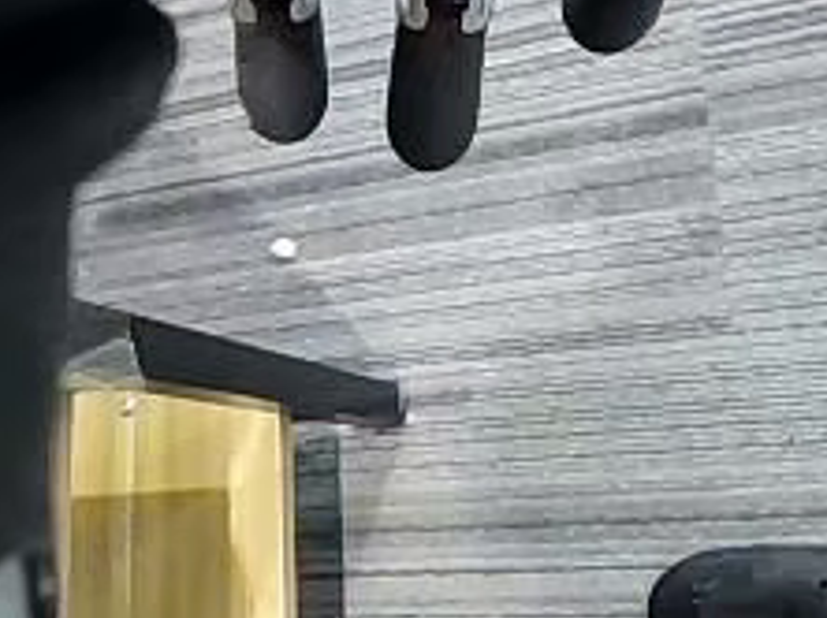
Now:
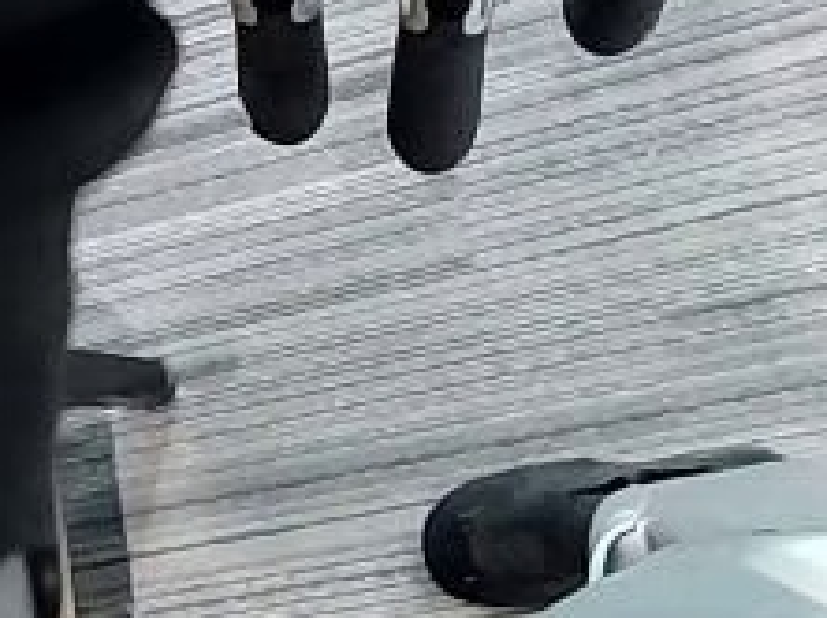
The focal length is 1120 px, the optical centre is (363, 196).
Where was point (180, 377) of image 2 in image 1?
[412, 403]
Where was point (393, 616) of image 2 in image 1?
out of view
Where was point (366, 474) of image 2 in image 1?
[593, 528]
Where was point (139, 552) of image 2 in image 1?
[355, 571]
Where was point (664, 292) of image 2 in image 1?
out of view
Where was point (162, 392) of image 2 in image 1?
[393, 415]
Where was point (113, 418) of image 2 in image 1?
[342, 434]
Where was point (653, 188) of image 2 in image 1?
out of view
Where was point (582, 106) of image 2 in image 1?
out of view
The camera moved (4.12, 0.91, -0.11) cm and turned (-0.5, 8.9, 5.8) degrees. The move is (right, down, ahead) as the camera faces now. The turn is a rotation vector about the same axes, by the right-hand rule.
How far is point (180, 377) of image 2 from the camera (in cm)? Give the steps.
Same point in image 1: (412, 403)
Lens distortion: small
Corrected for the turn = (412, 403) rotated by (0.5, -8.9, -5.8) degrees = (258, 396)
Parallax in x = 258 - 180 = 78 px
Pixels from centre = 258 - 363 = -105 px
Depth = (focal length * move right - pixels from centre * move ahead) / parallax = (1120 * 4.12 - (-105) * (-0.11)) / 78 = (4614.4 - 11.55) / 78 = 4602.85 / 78 = 59.0 cm
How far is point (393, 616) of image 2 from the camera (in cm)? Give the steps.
Same point in image 1: out of view, so can't triangulate
Estimated depth: about 54.9 cm
